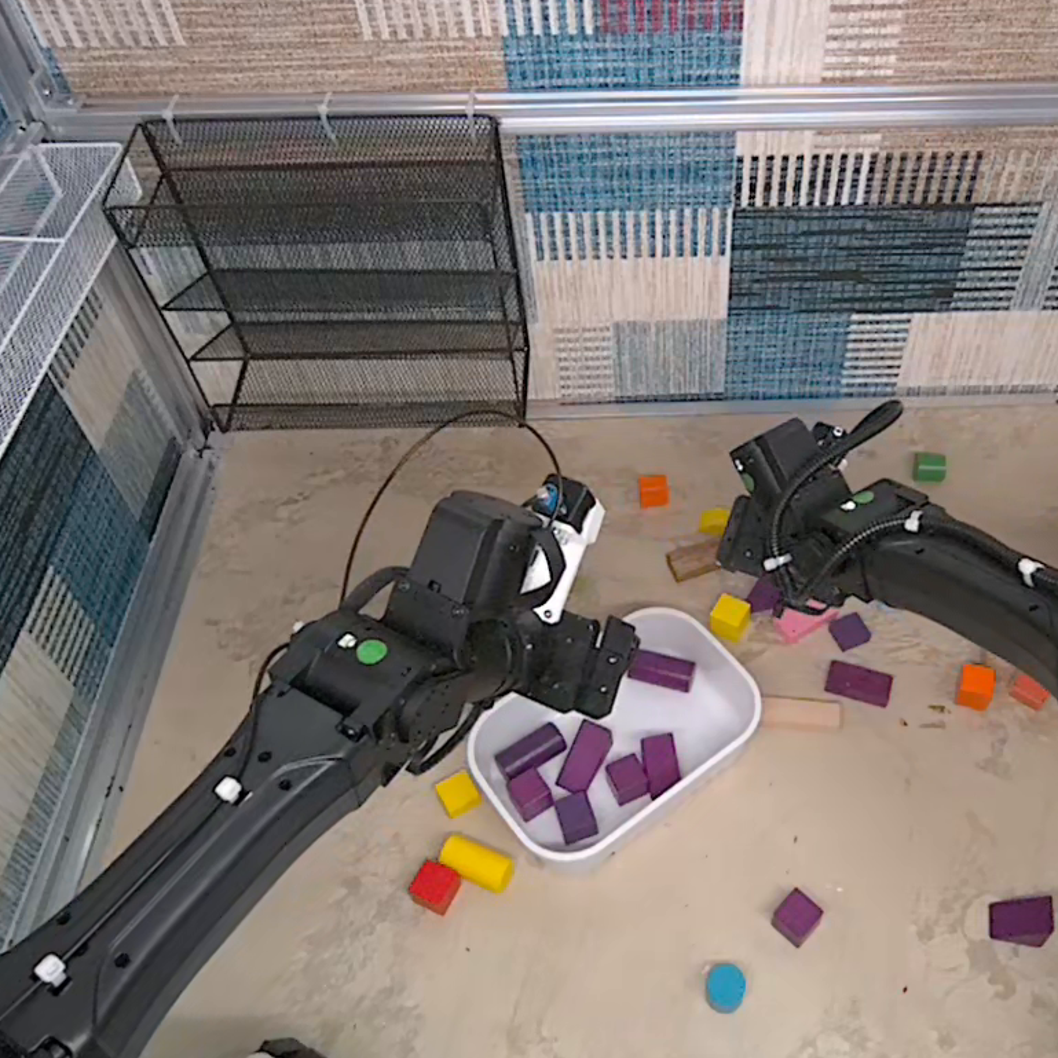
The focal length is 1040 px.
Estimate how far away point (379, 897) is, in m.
0.878
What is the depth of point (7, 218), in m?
0.870
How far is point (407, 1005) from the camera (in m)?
0.825
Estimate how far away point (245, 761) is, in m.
0.489
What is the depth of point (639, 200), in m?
1.066
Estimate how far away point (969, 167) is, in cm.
104.6
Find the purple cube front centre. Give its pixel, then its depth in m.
(797, 916), 0.845 m
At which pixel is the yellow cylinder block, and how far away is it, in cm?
(493, 870), 87.2 cm
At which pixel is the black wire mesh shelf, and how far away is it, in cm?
(266, 240), 108.0 cm
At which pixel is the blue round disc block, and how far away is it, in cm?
(725, 985), 80.5 cm
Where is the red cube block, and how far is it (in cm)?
(435, 885), 87.1 cm
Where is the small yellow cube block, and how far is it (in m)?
(457, 798), 0.913 m
